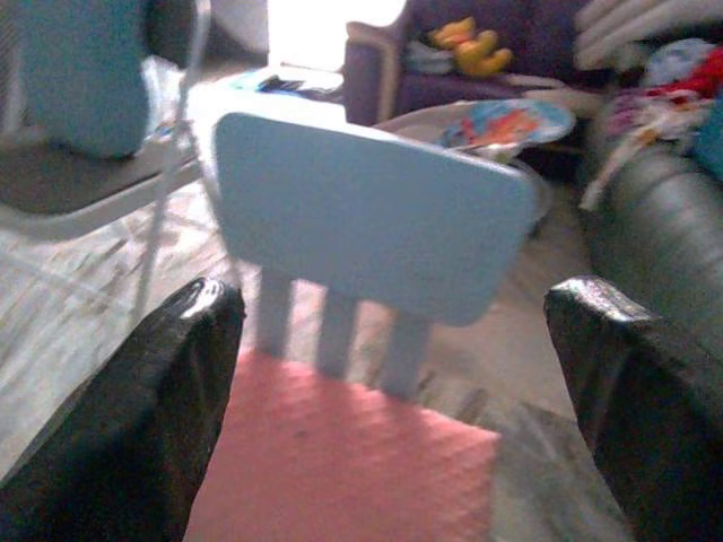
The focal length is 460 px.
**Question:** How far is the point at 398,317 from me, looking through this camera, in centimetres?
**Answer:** 53.5

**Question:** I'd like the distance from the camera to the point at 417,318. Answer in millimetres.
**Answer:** 525

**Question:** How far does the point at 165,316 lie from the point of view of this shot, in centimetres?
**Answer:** 8.1

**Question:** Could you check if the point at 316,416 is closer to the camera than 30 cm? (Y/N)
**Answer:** N

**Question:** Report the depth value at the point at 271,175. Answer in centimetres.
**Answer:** 51.0

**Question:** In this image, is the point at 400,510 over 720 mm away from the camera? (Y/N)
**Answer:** N

